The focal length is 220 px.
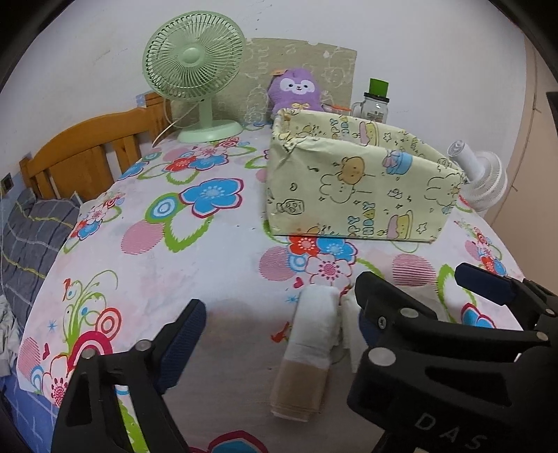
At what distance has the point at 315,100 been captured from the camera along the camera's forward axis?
45.4 centimetres

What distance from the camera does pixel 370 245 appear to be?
0.206 meters

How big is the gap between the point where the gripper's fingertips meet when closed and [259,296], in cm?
3.4

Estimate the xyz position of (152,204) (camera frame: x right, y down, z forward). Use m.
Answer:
(-0.169, -0.052, 0.244)

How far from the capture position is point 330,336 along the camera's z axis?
12.6cm

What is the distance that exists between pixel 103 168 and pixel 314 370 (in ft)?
2.919

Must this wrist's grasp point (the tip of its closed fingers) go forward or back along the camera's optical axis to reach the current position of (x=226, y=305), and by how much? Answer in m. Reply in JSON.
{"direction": "forward", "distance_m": 0.022}

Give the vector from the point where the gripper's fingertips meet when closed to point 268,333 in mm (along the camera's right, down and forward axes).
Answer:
(-8, 27, 8)

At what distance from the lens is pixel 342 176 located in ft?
0.512

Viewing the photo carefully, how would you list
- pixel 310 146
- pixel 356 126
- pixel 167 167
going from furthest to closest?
pixel 167 167, pixel 356 126, pixel 310 146

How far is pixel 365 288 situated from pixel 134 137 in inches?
29.86

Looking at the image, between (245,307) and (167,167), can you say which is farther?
(167,167)

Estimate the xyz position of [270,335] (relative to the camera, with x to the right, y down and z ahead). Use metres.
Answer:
(-0.007, 0.063, 0.138)

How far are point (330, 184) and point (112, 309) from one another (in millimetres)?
211

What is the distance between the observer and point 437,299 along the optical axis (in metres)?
0.132

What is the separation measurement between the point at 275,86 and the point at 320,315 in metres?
0.554

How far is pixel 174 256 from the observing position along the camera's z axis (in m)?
0.183

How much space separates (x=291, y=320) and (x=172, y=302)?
9.3cm

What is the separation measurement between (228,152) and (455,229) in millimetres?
418

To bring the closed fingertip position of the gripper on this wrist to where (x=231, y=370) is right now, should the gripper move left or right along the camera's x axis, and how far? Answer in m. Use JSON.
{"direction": "left", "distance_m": 0.032}

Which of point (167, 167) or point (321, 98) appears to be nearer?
point (167, 167)

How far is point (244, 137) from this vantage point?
17.77 inches

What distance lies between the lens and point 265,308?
153 mm

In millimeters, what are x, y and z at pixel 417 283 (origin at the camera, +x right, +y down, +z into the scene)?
(130, 38, 172)

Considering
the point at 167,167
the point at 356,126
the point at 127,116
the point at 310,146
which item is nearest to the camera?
the point at 310,146

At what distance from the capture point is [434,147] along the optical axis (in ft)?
2.094

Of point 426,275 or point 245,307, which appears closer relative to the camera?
point 245,307
